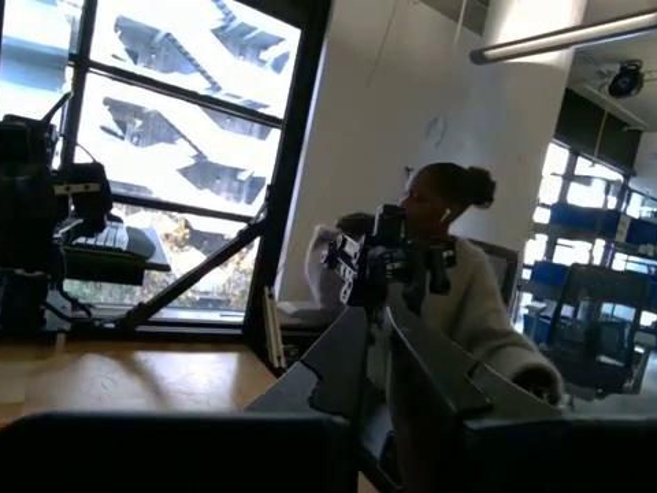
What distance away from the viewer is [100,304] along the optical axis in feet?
2.433

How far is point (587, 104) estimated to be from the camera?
3826mm

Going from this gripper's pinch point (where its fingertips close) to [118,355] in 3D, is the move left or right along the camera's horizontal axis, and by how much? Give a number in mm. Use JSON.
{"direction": "left", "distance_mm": 318}

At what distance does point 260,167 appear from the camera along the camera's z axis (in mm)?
3026

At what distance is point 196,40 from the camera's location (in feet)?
8.883

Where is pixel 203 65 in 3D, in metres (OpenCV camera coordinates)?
(-0.772, -1.118, 2.746)

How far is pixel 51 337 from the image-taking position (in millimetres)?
646

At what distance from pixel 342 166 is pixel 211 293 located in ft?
6.524

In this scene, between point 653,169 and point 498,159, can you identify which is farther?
point 653,169

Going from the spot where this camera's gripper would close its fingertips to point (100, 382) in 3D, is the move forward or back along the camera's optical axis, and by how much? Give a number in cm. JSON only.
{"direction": "forward", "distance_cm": 44.7}

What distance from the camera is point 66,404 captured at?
48.8 centimetres

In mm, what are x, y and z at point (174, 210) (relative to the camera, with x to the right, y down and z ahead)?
(-969, -227, 2805)

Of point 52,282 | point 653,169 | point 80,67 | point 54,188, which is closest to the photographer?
point 54,188

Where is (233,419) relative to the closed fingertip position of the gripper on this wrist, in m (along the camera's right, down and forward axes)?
(-0.019, -0.006, -0.074)

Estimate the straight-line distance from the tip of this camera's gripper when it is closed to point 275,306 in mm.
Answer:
641

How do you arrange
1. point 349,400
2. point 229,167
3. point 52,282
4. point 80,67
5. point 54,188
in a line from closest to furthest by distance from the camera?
point 349,400 → point 54,188 → point 52,282 → point 80,67 → point 229,167

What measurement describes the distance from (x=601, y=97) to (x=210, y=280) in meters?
4.191

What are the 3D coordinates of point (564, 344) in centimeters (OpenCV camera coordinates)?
(149.4, 62.0, 275.9)

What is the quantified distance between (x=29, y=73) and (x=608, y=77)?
13.498ft

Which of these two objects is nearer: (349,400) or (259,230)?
(349,400)

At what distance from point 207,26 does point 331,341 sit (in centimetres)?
305.9

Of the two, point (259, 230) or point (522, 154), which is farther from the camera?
point (522, 154)

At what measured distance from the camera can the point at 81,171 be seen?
0.551 metres

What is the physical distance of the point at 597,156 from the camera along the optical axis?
3999 millimetres

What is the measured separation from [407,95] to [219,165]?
127.4cm

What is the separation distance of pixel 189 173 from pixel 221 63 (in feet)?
2.338

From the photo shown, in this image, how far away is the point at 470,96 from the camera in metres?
2.924
